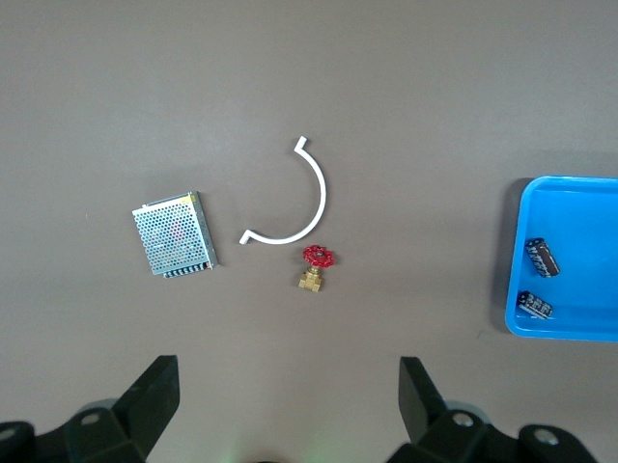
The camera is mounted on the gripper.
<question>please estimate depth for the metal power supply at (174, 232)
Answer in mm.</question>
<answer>597 millimetres</answer>
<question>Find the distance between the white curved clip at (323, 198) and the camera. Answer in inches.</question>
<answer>23.6 inches</answer>
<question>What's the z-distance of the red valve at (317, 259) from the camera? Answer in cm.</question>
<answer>59.1 centimetres</answer>
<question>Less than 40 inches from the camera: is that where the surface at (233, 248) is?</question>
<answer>yes</answer>
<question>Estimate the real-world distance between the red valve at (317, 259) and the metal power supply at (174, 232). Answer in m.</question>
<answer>0.232 metres</answer>
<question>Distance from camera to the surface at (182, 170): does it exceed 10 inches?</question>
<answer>yes</answer>
